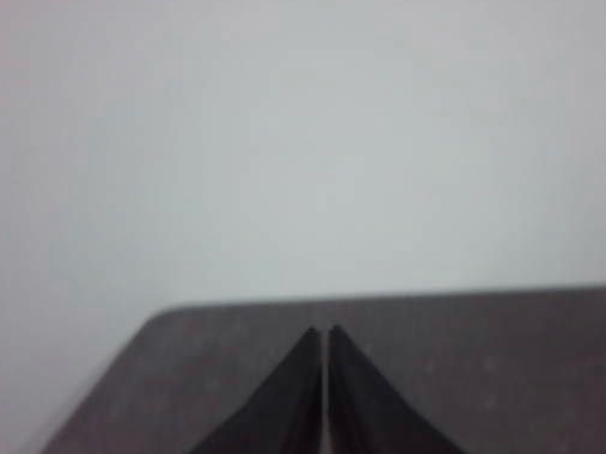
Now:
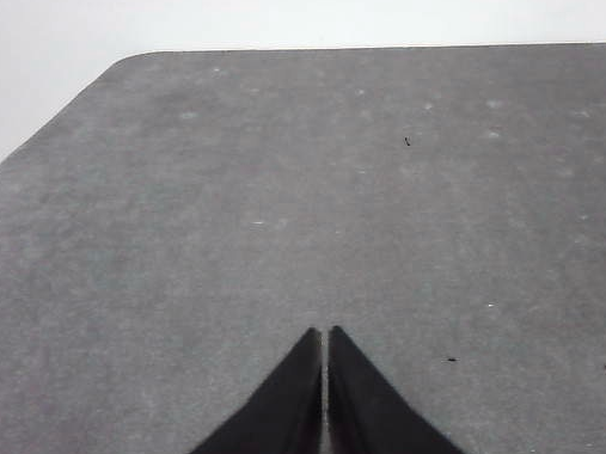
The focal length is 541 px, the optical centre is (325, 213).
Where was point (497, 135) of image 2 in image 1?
[492, 410]
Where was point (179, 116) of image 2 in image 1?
[202, 392]
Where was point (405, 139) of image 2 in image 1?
hidden
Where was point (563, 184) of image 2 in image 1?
out of view
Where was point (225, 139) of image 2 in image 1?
hidden
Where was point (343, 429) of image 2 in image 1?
on the gripper
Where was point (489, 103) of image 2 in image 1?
[482, 369]
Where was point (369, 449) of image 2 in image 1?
on the gripper
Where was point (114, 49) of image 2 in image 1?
[143, 311]
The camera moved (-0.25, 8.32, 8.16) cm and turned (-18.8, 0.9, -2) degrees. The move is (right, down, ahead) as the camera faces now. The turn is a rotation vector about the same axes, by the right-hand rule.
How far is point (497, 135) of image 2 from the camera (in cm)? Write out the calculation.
Same point in image 1: (492, 410)
Lens distortion: small
With the camera's turn undone = (492, 410) rotated by (18.8, -0.9, 2) degrees = (469, 229)
Parallax in y = 229 - 135 = 94 px
Pixels from centre = 229 - 213 = 16 px
Depth = (focal length × move down - pixels from centre × move ahead) / parallax = (541 × 8.32 - 16 × 8.16) / 94 = (4501.12 - 130.56) / 94 = 4370.56 / 94 = 46.5 cm
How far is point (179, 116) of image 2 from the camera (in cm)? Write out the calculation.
Same point in image 1: (202, 392)
Lens distortion: small
With the camera's turn undone = (202, 392) rotated by (18.8, -0.9, 2) degrees = (196, 204)
Parallax in y = 204 - 116 = 88 px
Pixels from centre = 204 - 213 = -9 px
Depth = (focal length × move down - pixels from centre × move ahead) / parallax = (541 × 8.32 - (-9) × 8.16) / 88 = (4501.12 - (-73.44)) / 88 = 4574.56 / 88 = 52.0 cm
